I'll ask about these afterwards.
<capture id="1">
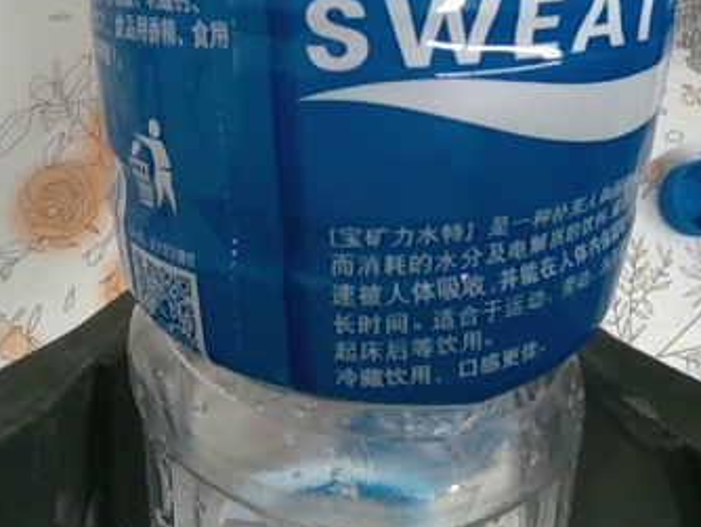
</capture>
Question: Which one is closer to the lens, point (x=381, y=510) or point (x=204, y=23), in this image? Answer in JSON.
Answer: {"answer": "point (x=204, y=23)"}

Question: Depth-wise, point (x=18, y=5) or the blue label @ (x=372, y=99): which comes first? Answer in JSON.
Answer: {"answer": "blue label @ (x=372, y=99)"}

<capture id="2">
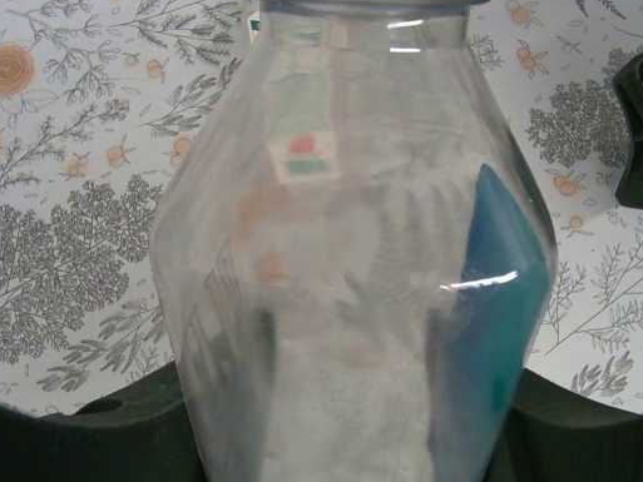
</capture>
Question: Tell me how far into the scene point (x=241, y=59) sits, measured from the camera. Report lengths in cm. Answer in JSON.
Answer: {"answer_cm": 35.9}

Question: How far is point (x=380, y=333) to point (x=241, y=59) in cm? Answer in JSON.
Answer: {"answer_cm": 34.0}

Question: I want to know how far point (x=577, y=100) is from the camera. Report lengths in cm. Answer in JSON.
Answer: {"answer_cm": 34.3}

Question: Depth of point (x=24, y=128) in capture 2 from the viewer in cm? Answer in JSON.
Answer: {"answer_cm": 35.7}

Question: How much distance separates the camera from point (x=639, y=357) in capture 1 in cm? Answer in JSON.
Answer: {"answer_cm": 10.3}

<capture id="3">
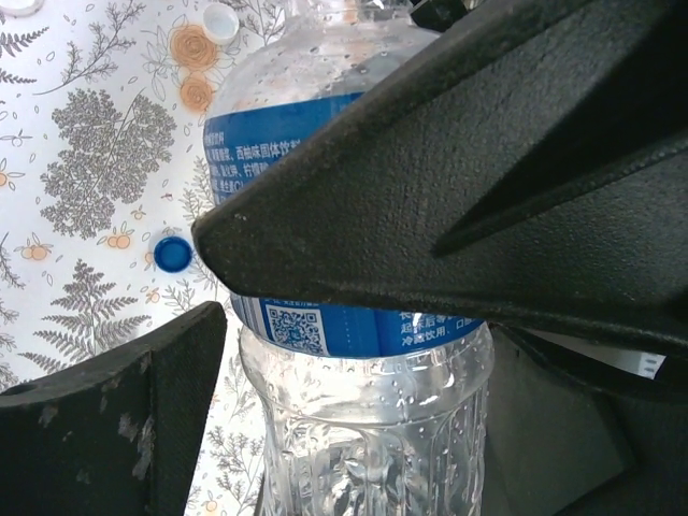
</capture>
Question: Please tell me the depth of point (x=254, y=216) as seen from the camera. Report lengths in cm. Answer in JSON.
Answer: {"answer_cm": 6.0}

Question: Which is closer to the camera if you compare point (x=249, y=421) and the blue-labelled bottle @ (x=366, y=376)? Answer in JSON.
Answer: {"answer": "blue-labelled bottle @ (x=366, y=376)"}

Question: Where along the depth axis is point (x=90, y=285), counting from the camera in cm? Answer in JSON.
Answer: {"answer_cm": 33.7}

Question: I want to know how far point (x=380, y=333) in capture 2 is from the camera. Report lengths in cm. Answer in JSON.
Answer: {"answer_cm": 5.6}

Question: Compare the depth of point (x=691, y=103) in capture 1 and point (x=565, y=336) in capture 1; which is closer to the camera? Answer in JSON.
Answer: {"answer": "point (x=565, y=336) in capture 1"}

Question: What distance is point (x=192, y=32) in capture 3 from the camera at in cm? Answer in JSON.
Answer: {"answer_cm": 36.5}

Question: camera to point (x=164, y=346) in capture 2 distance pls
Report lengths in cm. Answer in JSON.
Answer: {"answer_cm": 32.7}

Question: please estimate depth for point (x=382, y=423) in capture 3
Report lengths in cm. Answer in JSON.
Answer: {"answer_cm": 9.4}

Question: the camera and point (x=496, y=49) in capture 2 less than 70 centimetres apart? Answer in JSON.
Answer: {"answer": true}

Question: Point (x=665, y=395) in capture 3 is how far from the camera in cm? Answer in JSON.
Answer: {"answer_cm": 6.9}

